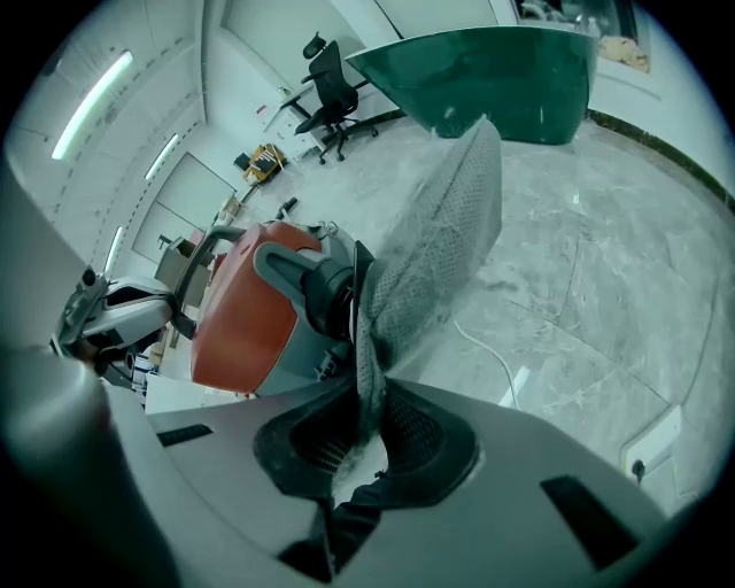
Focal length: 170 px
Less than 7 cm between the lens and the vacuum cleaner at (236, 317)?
No.
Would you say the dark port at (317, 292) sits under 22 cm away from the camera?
Yes.
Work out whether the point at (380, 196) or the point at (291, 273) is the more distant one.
The point at (380, 196).
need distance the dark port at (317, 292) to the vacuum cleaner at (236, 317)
7.3 cm.
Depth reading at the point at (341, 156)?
129.5 cm.
